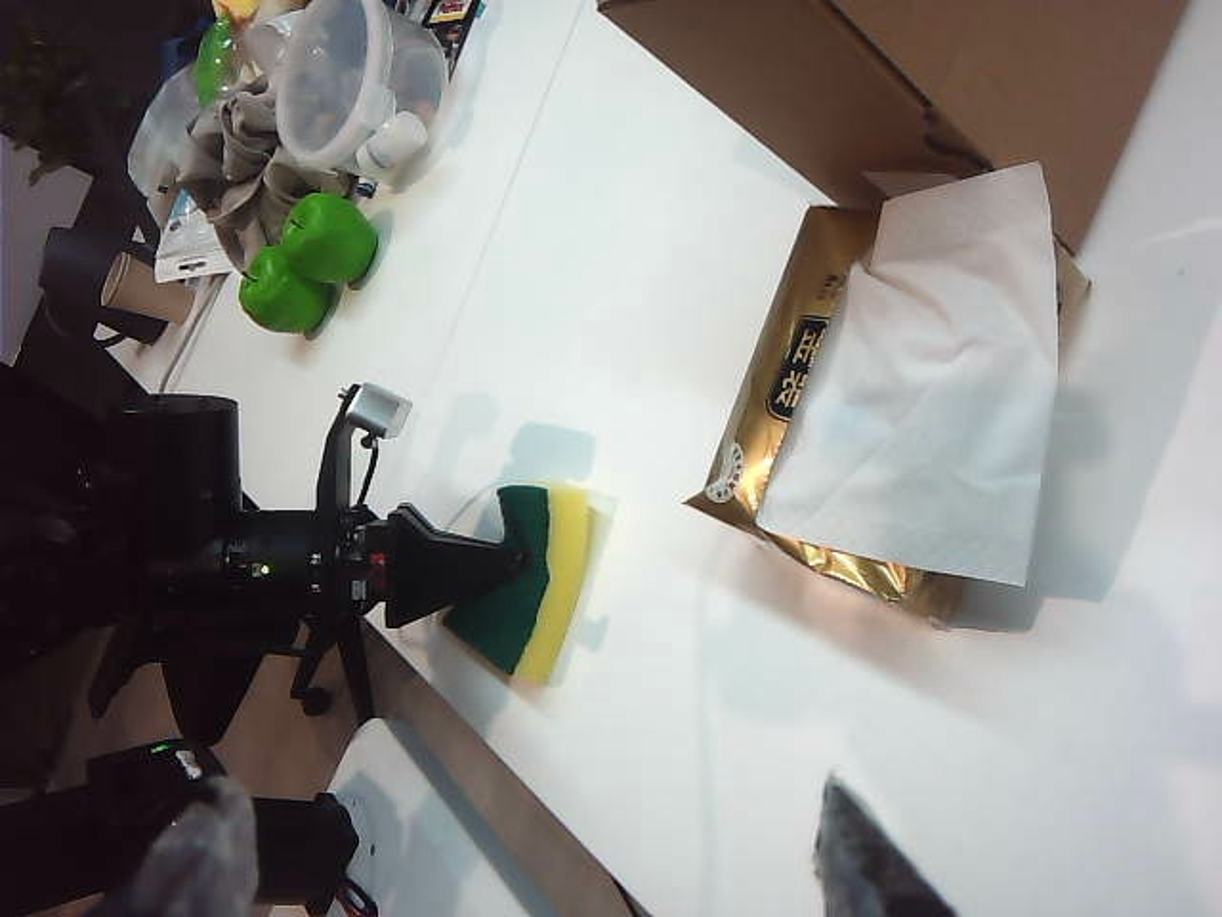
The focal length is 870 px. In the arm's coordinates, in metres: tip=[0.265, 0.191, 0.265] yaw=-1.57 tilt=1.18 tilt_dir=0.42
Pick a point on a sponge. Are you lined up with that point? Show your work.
Sponge: at (516, 625)
Spot straight below the gripper: (1183, 861)
Error right in the picture ≈ -0.306 m
Error up in the picture ≈ 0.120 m
Picture right, in the arm's axes = (cos(yaw), sin(yaw)) = (cos(-1.57), sin(-1.57)) = (0.001, -1.000)
Picture up, in the arm's axes = (-sin(yaw), cos(yaw)) = (1.000, 0.001)
Move = error right * picture right + error up * picture up = -0.306 * (0.001, -1.000) + 0.120 * (1.000, 0.001) = (0.120, 0.306) m
New position = tip + move = (0.265, 0.191) + (0.120, 0.306) = (0.385, 0.497) m
Distance to move = sqrt(0.120^2 + 0.306^2) = 0.329 m
Lined up (within 0.02 m)? 0.329 >= 0.02, so no
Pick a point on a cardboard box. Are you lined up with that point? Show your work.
Cardboard box: at (854, 86)
Spot straight below the gripper: (1183, 861)
Error right in the picture ≈ -0.005 m
Error up in the picture ≈ 0.204 m
Picture right, in the arm's axes = (cos(yaw), sin(yaw)) = (cos(-1.57), sin(-1.57)) = (0.001, -1.000)
Picture up, in the arm's axes = (-sin(yaw), cos(yaw)) = (1.000, 0.001)
Move = error right * picture right + error up * picture up = -0.005 * (0.001, -1.000) + 0.204 * (1.000, 0.001) = (0.204, 0.005) m
New position = tip + move = (0.265, 0.191) + (0.204, 0.005) = (0.469, 0.196) m
Distance to move = sqrt(0.204^2 + 0.005^2) = 0.204 m
Lined up (within 0.02 m)? 0.204 >= 0.02, so no
